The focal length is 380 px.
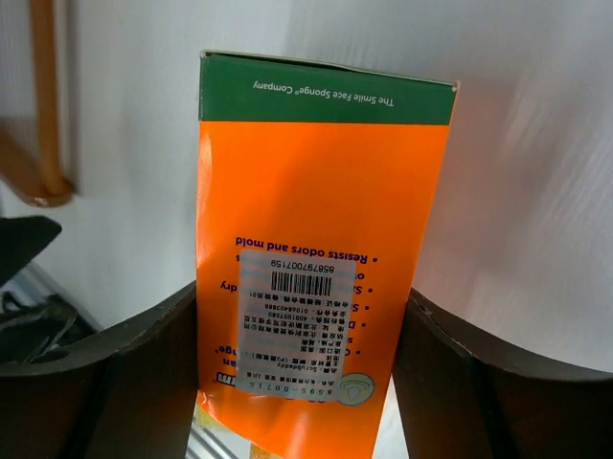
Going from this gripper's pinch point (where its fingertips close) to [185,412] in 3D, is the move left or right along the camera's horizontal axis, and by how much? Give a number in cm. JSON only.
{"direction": "left", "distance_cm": 3.2}

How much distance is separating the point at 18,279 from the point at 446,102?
0.568 m

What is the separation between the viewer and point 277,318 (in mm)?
116

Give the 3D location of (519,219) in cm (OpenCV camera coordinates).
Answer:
(8.3, -0.5, 14.4)

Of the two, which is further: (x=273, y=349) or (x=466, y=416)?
(x=273, y=349)

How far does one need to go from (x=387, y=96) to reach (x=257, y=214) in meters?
0.048

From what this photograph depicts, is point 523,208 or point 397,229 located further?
point 523,208

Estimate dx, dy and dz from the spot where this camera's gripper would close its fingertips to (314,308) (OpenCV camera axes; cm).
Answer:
(0.6, 0.3, -3.5)

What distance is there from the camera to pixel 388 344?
117 millimetres

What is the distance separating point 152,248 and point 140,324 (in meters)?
0.220

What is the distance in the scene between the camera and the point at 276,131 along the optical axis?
102 mm

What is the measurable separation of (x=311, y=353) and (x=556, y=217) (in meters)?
0.103

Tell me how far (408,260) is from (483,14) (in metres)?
0.096

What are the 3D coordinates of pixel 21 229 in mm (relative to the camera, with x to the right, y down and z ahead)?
(-156, -2, 203)

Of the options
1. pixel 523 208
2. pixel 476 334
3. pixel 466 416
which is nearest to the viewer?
pixel 466 416

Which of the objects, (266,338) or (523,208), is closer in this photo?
(266,338)

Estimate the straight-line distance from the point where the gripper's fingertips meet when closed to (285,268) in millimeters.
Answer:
38

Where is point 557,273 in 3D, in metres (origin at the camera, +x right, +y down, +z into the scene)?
(0.096, 0.016, 0.142)

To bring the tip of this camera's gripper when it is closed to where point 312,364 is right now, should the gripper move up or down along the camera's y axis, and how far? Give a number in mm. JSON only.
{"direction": "down", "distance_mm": 22}

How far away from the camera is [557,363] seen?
0.219 feet

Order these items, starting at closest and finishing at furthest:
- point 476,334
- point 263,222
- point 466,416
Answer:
point 466,416
point 476,334
point 263,222

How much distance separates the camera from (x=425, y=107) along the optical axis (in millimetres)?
98

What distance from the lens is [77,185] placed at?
13.59 inches

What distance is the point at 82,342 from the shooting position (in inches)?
3.31

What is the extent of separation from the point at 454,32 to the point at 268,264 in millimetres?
112

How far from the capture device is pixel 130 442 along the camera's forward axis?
77 mm

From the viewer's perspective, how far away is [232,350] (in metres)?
0.119
